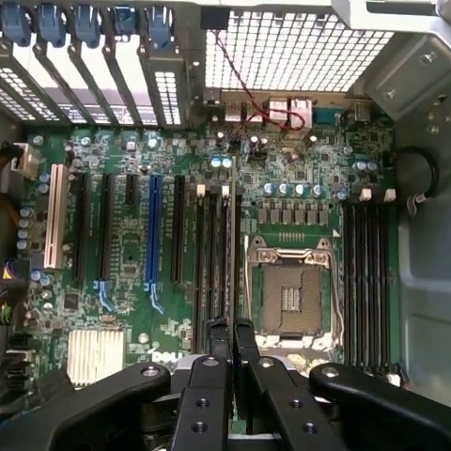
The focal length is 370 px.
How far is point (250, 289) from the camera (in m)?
0.306
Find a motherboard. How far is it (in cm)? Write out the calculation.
Position in the image: (156, 232)
Edges: (12, 257), (395, 236)
Size in pixels = sqrt((395 - 12)**2 + (257 - 236)**2) = 384 px
Real size ~ 32.7 cm
Distance = focal length * real size / size in pixels = 370 * 32.7 / 384 = 31.5 cm
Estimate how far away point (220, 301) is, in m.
0.304
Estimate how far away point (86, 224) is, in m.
0.310
